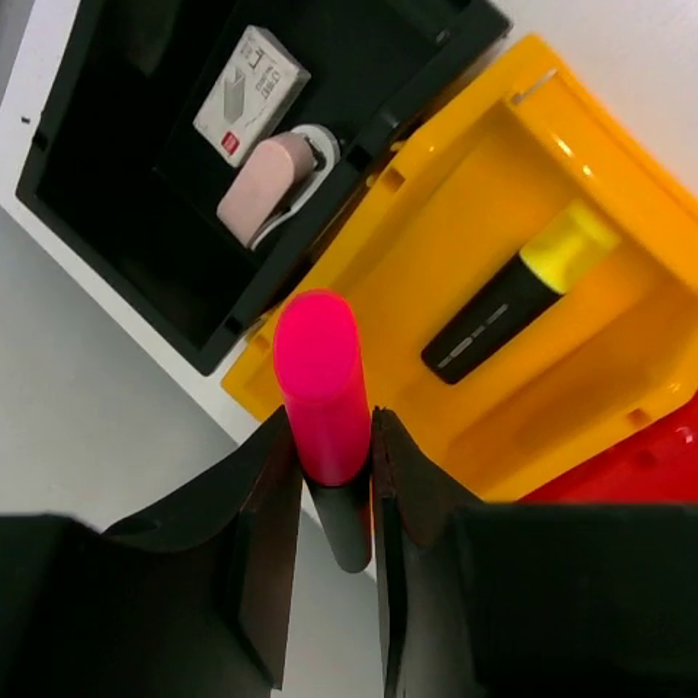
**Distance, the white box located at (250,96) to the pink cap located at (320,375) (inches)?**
8 in

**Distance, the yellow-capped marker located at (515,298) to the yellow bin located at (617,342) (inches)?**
2 in

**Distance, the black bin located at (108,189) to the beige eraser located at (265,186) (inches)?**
3 in

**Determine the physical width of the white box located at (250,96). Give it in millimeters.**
34 mm

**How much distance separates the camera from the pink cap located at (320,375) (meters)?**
0.09 m

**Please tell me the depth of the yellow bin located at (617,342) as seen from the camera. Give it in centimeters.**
23 cm

